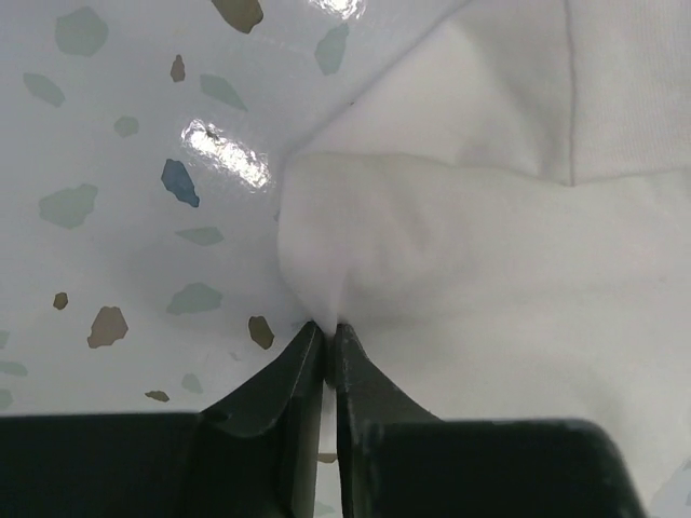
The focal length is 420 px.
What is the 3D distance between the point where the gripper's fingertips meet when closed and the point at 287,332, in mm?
15

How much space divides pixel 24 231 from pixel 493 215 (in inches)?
6.02

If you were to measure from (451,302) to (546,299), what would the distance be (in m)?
0.03

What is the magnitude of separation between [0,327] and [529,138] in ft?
0.63

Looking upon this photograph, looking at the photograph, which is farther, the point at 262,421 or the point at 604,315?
the point at 604,315

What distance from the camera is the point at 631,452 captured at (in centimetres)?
17.3

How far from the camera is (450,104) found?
0.12m

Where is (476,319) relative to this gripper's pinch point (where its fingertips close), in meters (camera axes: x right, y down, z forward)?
(0.052, -0.004, 0.000)

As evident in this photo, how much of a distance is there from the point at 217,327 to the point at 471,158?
0.340ft

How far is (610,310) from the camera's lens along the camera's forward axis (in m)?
0.15

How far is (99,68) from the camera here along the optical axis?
11.8cm

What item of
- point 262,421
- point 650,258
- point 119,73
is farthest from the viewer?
point 650,258

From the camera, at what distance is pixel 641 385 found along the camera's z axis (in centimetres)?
16.1

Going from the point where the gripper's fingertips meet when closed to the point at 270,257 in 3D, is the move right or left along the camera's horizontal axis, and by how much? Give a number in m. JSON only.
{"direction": "left", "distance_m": 0.019}

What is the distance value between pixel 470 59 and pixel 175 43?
82 millimetres

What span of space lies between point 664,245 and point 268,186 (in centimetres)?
13.2

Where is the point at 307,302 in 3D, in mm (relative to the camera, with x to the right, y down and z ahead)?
(-16, 14, 146)

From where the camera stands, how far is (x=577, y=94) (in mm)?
121

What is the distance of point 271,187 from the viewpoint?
0.431ft

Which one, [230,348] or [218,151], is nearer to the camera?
[218,151]

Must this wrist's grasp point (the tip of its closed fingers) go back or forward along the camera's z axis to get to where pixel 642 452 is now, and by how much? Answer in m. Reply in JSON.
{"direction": "forward", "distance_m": 0.025}

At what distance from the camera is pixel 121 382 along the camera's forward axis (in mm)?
160

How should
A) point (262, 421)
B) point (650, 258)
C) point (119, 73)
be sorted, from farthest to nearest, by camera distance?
point (650, 258) > point (119, 73) > point (262, 421)

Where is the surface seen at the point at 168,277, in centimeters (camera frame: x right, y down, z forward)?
(-6.3, 0.5, 14.3)

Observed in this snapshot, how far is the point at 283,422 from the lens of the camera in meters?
0.07

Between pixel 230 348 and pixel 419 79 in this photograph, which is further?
pixel 230 348

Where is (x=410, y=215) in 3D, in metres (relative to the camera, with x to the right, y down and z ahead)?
(0.018, -0.015, 0.133)
